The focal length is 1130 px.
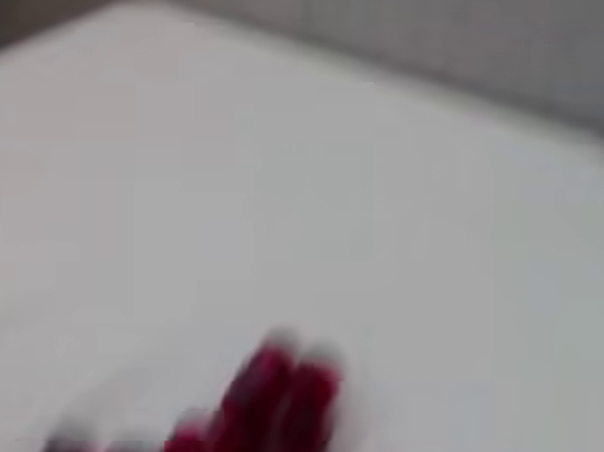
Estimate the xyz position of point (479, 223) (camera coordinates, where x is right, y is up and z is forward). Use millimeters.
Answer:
(89, 1, 562)

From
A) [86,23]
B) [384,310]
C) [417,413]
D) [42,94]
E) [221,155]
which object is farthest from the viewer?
[86,23]

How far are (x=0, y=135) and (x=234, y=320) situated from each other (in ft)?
0.80

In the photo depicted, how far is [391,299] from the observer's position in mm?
516

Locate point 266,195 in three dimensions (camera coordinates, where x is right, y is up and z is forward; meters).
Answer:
(-0.019, 0.016, 0.602)

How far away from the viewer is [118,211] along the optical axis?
0.60 m

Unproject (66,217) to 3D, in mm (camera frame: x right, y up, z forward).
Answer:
(-121, 4, 599)

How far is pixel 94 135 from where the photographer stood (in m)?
0.67

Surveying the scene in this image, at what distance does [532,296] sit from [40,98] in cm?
35.8

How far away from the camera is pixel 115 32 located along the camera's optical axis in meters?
0.80

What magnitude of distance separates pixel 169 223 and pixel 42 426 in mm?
150

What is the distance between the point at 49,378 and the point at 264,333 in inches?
3.63

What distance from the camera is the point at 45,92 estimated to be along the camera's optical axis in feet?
2.39

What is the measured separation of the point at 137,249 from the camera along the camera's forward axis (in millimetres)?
568

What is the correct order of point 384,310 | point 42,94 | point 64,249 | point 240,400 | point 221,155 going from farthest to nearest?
point 42,94 → point 221,155 → point 64,249 → point 384,310 → point 240,400

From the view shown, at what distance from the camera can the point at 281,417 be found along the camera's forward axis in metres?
0.41

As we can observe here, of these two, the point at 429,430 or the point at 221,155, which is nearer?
the point at 429,430

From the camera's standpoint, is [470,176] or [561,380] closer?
[561,380]

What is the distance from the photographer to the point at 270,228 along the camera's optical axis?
57.4cm

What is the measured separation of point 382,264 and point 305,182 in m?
0.09

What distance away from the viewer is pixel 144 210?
0.60 m

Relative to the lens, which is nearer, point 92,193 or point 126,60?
point 92,193

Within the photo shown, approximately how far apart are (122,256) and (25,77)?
9.19 inches
